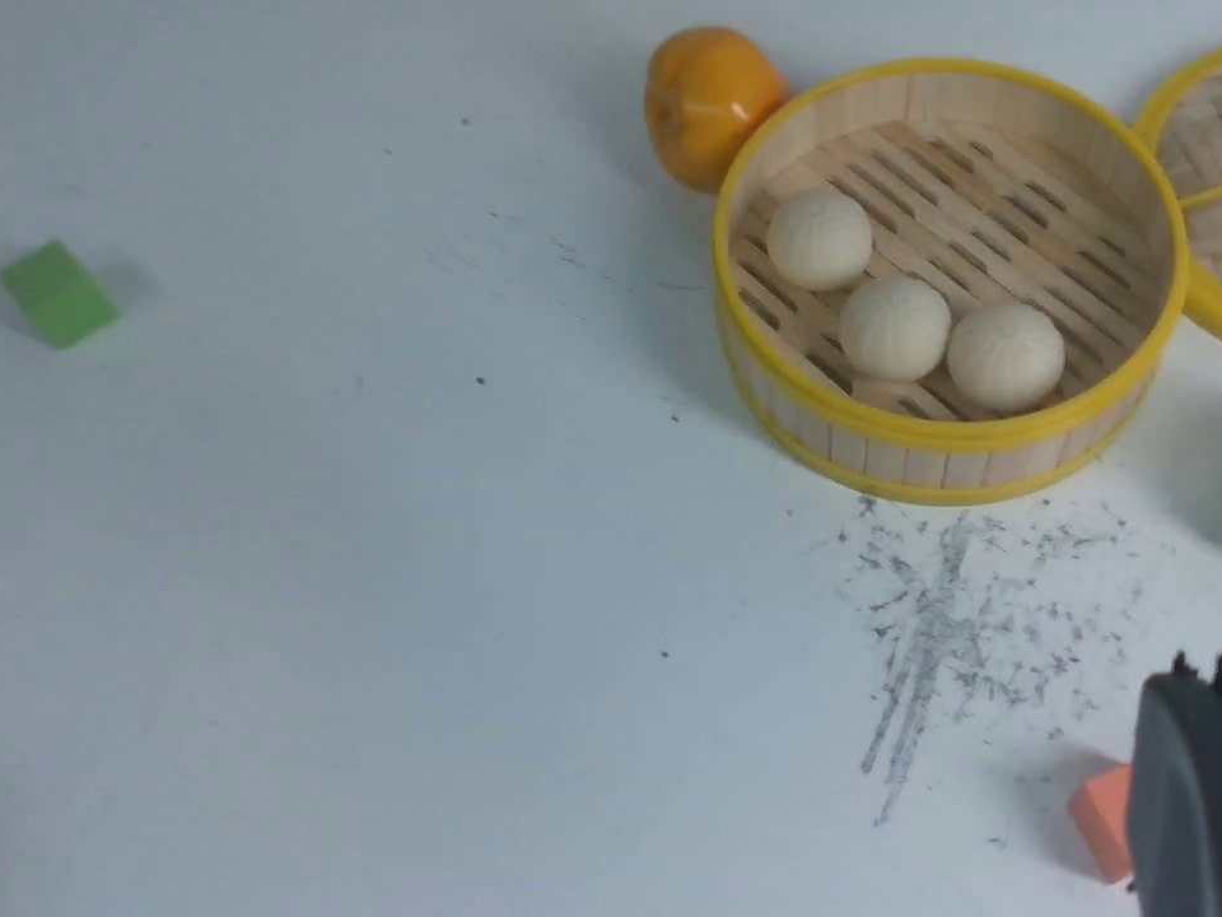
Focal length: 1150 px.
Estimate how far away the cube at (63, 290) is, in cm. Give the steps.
Physical span: about 3.8 cm
Endpoints: (27, 315), (89, 273)
Apparent span = sqrt((89 - 27)^2 + (315 - 273)^2) = 75 px
Depth = focal length * physical span / apparent span = 1150 * 3.8 / 75 = 58.3 cm
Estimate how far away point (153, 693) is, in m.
0.532
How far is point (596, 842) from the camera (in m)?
0.481
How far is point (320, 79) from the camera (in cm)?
73.7
